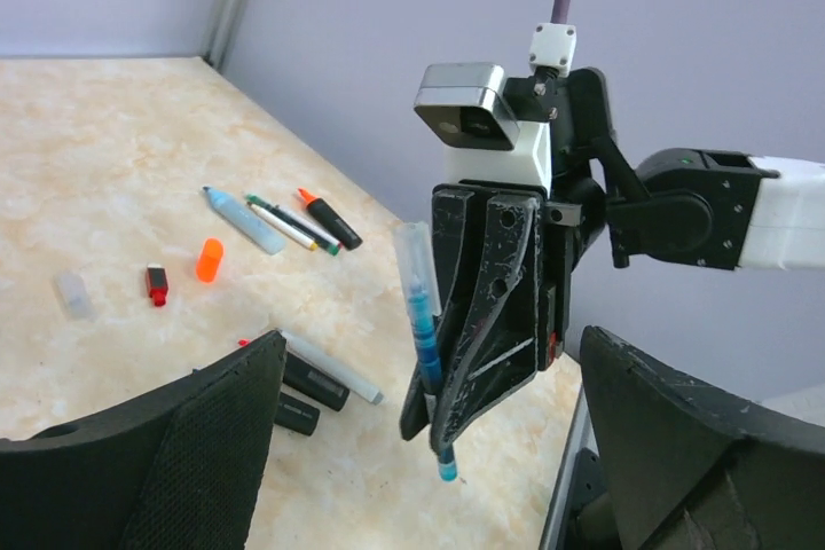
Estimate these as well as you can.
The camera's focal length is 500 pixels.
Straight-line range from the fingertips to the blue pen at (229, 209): 0.420 m.
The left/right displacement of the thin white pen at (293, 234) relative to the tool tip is 0.154 m to the left.
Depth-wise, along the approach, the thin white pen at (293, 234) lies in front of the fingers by 0.298 m.
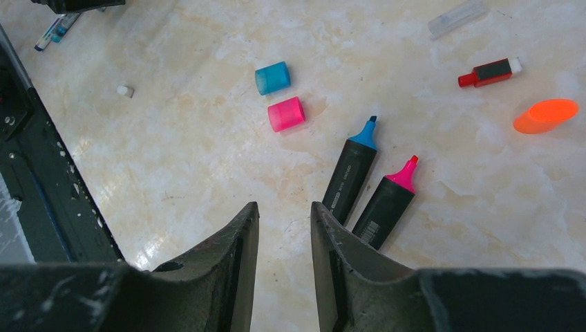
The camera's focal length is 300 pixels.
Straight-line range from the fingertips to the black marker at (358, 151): 0.118 m.
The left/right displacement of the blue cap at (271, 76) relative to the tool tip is 0.016 m to the left.
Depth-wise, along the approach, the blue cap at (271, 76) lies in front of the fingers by 0.173 m.
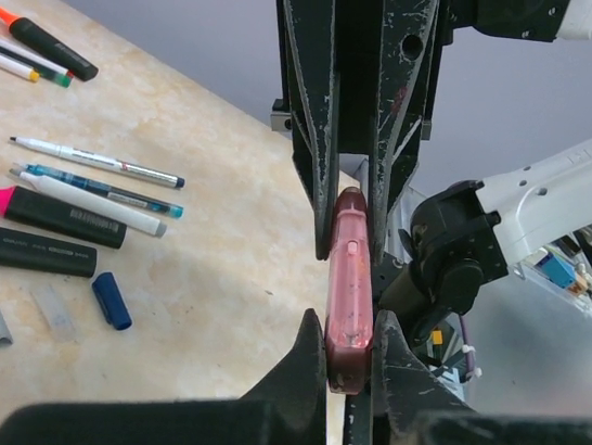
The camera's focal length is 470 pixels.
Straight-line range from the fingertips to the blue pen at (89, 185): 0.309 m.
